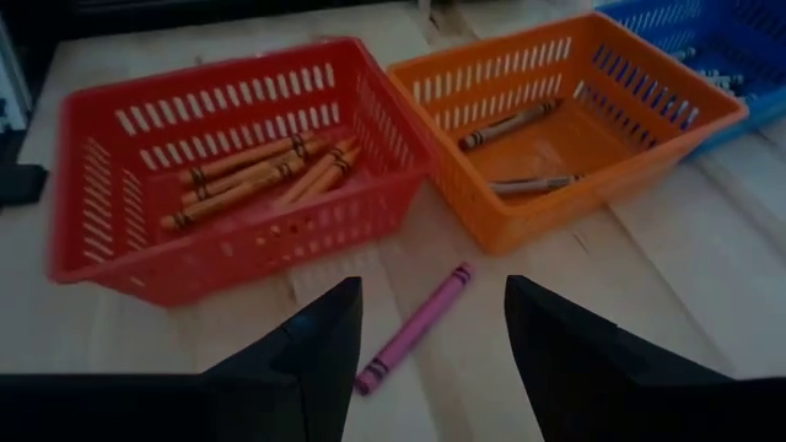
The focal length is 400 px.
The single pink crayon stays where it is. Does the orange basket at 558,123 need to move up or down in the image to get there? Down
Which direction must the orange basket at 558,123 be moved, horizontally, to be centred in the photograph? Left
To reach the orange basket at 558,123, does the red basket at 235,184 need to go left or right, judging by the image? Right
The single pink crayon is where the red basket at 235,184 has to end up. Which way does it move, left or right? Right
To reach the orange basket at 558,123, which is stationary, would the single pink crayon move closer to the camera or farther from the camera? Farther
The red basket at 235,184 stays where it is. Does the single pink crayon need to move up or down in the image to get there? Up
